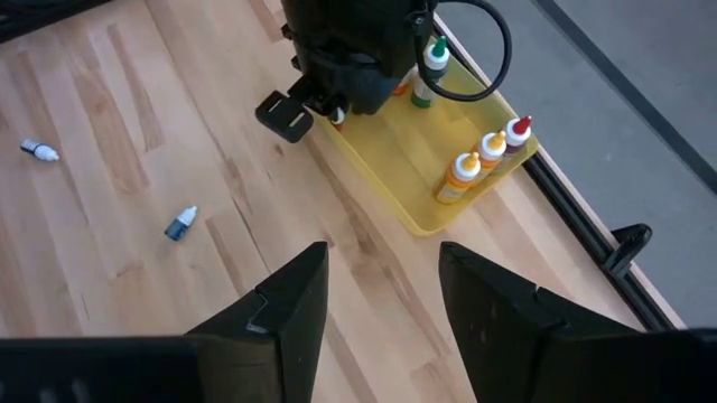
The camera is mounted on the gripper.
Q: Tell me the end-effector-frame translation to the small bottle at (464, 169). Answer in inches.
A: right 4.1 in / down 2.1 in / forward 11.0 in
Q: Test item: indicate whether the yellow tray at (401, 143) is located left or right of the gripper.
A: right
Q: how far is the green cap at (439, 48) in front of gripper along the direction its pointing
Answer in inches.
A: 14.4 in
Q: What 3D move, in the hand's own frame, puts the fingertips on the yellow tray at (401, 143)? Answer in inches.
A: right 2.0 in / down 2.0 in / forward 15.8 in
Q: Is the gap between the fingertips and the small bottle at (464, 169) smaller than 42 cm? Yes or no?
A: yes
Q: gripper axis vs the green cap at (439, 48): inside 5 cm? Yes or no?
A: no
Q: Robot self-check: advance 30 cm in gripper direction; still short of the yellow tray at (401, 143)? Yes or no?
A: yes
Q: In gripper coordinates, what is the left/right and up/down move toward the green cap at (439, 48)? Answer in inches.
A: right 3.4 in / up 2.8 in
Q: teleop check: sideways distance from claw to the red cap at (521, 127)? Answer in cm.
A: right 17.0 cm
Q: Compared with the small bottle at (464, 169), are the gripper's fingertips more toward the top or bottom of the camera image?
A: bottom
